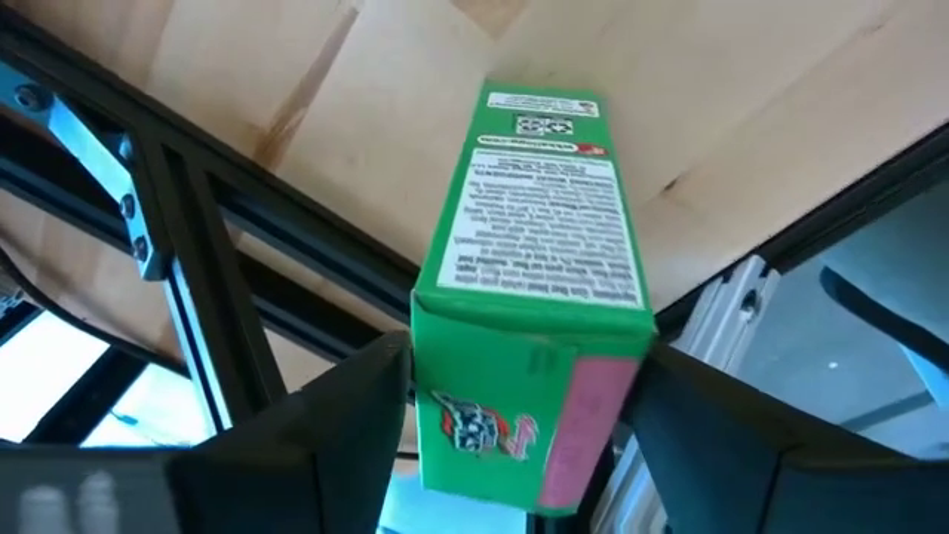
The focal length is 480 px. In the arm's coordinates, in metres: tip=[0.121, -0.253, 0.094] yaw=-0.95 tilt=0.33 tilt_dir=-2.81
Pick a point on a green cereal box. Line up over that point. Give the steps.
Green cereal box: at (534, 267)
Where the gripper would land: (522, 355)
Error right in the picture ≈ 0.001 m
Error up in the picture ≈ 0.027 m
Picture right, in the arm's axes = (cos(yaw), sin(yaw)) = (cos(-0.95), sin(-0.95)) = (0.582, -0.813)
Picture up, in the arm's axes = (-sin(yaw), cos(yaw)) = (0.813, 0.582)
Move = error right * picture right + error up * picture up = 0.001 * (0.582, -0.813) + 0.027 * (0.813, 0.582) = (0.023, 0.015) m
New position = tip + move = (0.121, -0.253) + (0.023, 0.015) = (0.144, -0.238) m
Distance to move = sqrt(0.023^2 + 0.015^2) = 0.027 m
Lined up to begin with (within 0.02 m)? 0.027 >= 0.02, so no
